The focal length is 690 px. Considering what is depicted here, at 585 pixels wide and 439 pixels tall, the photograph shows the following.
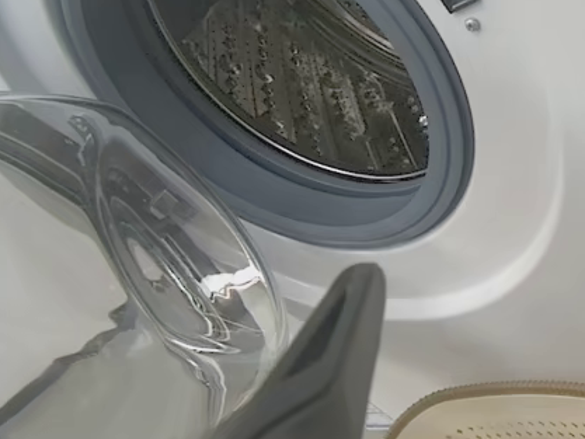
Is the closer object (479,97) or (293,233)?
(479,97)

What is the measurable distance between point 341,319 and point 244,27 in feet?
2.541

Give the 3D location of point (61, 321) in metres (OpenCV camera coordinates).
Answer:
(-0.123, 0.057, 0.429)

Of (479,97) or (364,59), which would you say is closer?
(479,97)

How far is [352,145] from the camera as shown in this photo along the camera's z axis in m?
0.751

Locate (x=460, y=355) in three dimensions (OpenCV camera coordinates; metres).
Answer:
(0.157, 0.132, 0.649)

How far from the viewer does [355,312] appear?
9.6 centimetres

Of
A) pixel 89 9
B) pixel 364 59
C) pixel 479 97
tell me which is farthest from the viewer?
pixel 364 59

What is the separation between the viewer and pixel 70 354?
42.5 cm

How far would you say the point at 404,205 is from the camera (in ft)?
1.835

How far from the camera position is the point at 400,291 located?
2.120 ft

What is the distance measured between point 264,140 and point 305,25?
244 mm

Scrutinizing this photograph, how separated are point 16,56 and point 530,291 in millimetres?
474

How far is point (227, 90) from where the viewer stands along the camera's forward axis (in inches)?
29.13

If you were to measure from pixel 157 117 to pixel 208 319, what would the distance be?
0.760 feet

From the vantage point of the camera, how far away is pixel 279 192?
27.12 inches

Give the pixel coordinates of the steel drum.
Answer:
[277, 63]

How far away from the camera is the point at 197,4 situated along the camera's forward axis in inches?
29.57
